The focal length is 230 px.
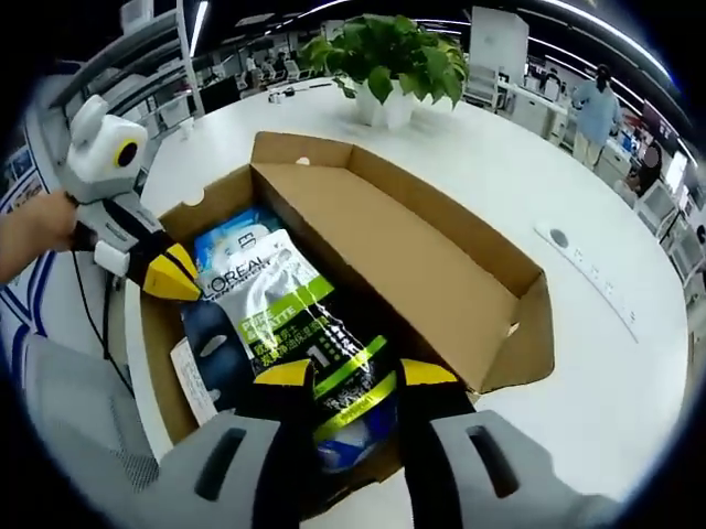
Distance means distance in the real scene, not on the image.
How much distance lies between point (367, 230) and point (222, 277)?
0.127 metres

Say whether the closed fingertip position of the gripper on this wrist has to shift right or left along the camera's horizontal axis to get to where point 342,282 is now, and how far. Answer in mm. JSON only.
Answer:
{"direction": "left", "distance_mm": 19}

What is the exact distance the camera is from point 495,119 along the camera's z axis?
598 millimetres

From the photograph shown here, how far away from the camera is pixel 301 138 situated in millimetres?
259

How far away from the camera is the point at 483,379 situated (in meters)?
0.094

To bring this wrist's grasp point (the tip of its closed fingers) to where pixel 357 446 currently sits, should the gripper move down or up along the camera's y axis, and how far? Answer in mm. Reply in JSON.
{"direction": "down", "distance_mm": 51}

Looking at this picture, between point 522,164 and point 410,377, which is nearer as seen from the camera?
point 410,377

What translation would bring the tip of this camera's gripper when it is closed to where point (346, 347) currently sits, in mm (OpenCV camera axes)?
(-16, -4, 2)

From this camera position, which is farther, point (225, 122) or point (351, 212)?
point (225, 122)

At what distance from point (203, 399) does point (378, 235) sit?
0.584 ft

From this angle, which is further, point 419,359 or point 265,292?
point 265,292

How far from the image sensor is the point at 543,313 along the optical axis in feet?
0.370

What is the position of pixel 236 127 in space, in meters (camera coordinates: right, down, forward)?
(-0.412, -0.467, 0.642)

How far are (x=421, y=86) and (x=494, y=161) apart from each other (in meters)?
0.217

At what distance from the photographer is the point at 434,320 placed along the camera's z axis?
121 millimetres

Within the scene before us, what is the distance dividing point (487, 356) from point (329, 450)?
10.4 cm

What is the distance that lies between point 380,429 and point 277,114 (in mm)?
875

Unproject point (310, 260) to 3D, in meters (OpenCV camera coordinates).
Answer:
(-0.034, 0.000, 0.181)

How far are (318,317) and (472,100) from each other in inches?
131.71

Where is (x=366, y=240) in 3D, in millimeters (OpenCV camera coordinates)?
(9, -14, 167)

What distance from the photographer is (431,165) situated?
0.371 meters

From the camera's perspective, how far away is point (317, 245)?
0.164 m

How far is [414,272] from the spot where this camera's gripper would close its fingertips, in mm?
62

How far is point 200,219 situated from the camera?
0.226 meters

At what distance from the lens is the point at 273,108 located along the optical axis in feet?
2.432

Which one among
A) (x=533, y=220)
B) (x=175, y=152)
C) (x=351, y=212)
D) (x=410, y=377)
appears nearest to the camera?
(x=410, y=377)

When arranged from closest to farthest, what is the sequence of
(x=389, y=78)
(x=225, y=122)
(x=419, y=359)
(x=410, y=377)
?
(x=410, y=377)
(x=419, y=359)
(x=389, y=78)
(x=225, y=122)
